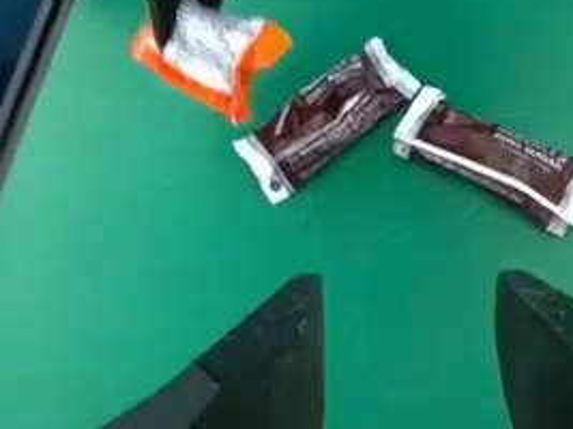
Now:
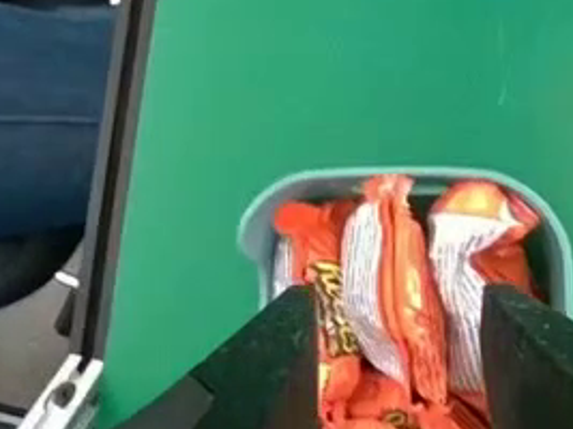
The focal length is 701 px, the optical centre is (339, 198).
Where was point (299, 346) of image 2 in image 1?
on the gripper
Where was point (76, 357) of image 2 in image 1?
out of view
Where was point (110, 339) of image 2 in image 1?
out of view
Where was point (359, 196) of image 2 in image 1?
out of view
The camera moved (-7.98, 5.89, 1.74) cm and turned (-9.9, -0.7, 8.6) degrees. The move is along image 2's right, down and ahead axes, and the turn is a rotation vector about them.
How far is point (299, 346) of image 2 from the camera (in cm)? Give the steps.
In image 1: it moves with the camera, so can't triangulate
Depth ≈ 7.9 cm
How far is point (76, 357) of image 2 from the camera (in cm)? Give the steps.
In image 1: out of view, so can't triangulate
Depth ≈ 30.7 cm
